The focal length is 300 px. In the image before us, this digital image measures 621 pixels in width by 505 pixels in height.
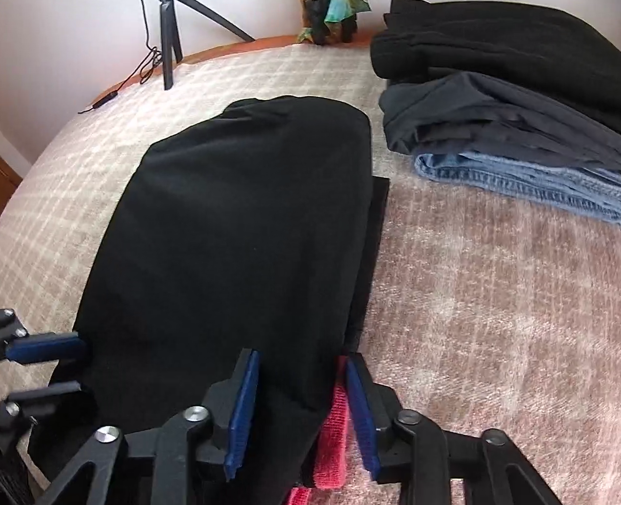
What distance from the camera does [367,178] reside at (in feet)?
0.479

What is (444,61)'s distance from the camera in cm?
13.7

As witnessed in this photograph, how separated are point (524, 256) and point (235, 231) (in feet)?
0.523

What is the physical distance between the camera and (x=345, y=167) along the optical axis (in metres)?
0.148

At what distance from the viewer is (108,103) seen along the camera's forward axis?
432mm

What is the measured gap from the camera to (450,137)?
0.147 metres

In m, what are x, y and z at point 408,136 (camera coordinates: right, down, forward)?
(0.054, -0.065, 0.154)

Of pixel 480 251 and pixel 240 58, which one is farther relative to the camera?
pixel 240 58

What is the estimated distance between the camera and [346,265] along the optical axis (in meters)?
0.127

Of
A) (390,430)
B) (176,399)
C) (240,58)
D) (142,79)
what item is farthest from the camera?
(142,79)

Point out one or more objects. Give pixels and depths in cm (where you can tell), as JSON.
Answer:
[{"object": "tripod", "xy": [166, 25]}, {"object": "red strap", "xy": [334, 435], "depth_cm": 9.8}]

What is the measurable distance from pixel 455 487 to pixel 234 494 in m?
0.094

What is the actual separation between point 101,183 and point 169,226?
0.192m

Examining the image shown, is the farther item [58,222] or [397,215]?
[58,222]

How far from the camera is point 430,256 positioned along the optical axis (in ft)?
0.495

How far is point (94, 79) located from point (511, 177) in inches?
35.25

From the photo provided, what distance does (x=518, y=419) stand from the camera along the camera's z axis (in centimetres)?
9.8

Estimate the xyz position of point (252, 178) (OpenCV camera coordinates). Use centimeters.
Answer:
(-3.1, -4.0, 15.8)
